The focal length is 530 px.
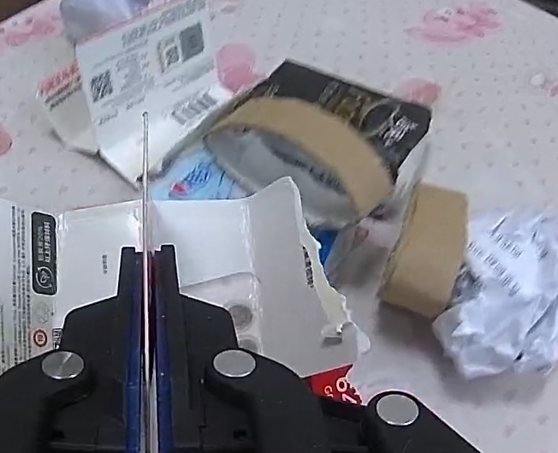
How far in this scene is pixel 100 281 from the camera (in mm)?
135

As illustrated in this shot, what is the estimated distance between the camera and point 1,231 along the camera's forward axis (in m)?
0.122

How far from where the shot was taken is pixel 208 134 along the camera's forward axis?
184 millimetres

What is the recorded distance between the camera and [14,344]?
0.389 feet

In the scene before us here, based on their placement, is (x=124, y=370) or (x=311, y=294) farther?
(x=311, y=294)

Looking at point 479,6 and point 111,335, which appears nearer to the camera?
point 111,335

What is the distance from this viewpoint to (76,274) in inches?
5.31

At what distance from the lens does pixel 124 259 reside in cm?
11.6

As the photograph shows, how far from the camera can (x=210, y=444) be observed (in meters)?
0.075

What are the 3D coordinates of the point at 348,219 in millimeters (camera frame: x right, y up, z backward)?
(22, 2, -162)

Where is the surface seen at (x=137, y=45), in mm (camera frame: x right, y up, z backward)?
(-57, 74, -202)

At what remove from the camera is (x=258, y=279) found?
0.143 m

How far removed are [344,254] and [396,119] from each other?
0.063 meters

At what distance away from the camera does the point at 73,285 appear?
134 mm

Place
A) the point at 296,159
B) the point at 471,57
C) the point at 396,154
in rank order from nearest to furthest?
the point at 296,159
the point at 396,154
the point at 471,57

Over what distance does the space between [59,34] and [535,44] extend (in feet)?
1.006

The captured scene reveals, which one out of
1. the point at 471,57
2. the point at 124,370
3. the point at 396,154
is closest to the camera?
the point at 124,370

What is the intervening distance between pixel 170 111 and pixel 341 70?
0.095 metres

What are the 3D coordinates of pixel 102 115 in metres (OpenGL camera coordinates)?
(-0.072, 0.045, -0.202)

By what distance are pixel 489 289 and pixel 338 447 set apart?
8.6 cm

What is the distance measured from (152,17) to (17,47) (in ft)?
0.424

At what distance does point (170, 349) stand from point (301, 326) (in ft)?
0.154

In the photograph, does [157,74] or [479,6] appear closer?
[157,74]
